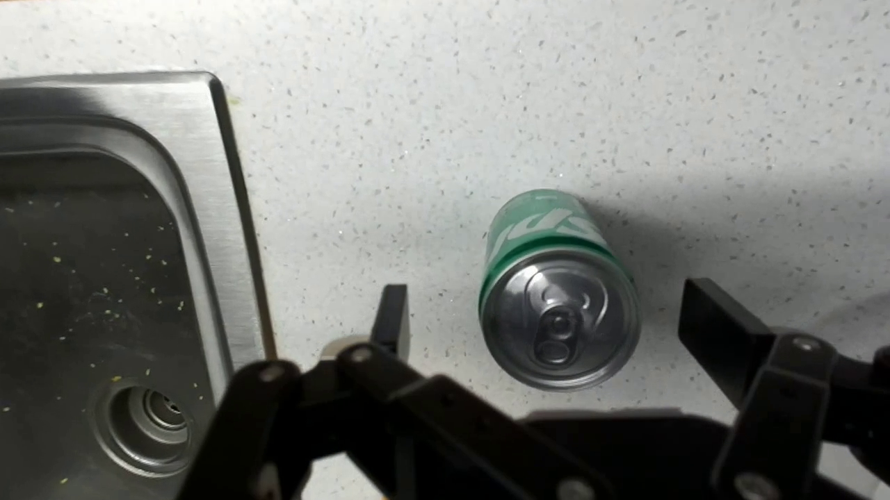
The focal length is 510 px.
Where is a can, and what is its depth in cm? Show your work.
Pixel: (557, 294)
Endpoints: (485, 339), (612, 252)
Size in the image = √((612 - 485)² + (339 - 252)²) = 154 px
True size ≈ 5.5 cm
Distance = focal length × true size / size in the image = 510 × 5.5 / 154 = 18.2 cm
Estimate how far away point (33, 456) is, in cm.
51.3
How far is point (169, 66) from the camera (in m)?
0.272
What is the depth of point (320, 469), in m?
0.335
